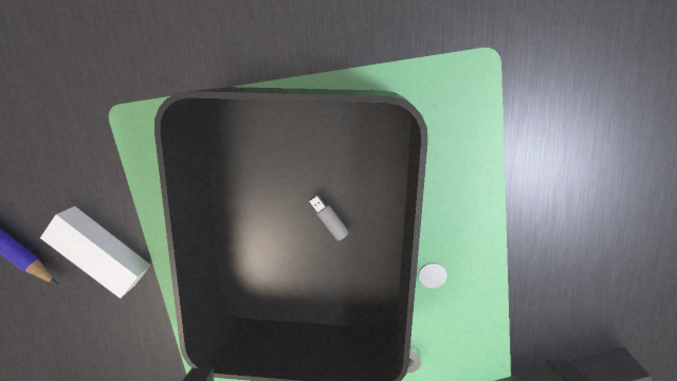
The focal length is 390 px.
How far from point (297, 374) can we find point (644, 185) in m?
0.312

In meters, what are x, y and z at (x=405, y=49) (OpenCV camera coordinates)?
(0.051, -0.107, 0.296)

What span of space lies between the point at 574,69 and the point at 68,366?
0.556 metres

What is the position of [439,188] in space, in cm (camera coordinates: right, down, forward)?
(8.4, -0.1, 32.4)

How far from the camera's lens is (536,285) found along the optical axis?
34.2 cm

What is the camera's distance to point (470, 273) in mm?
344

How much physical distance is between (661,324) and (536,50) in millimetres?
265

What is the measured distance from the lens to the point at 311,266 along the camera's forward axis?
35.2 centimetres

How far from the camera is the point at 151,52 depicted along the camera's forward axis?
0.314m

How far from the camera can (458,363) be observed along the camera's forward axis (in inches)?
14.64

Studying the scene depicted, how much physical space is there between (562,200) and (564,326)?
12.0cm

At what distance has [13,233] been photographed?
1.230ft

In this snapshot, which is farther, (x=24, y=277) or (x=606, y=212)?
(x=24, y=277)

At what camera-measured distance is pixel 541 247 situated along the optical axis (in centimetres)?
33.2

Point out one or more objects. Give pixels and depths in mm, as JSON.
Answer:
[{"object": "plug", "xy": [329, 218], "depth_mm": 324}, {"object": "coin", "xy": [433, 275], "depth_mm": 346}, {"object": "marker", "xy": [22, 257], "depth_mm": 366}, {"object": "bin", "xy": [274, 241], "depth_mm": 349}, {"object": "block", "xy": [95, 251], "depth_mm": 346}]

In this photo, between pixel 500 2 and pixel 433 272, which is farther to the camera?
pixel 433 272

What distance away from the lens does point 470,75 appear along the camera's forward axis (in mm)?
297
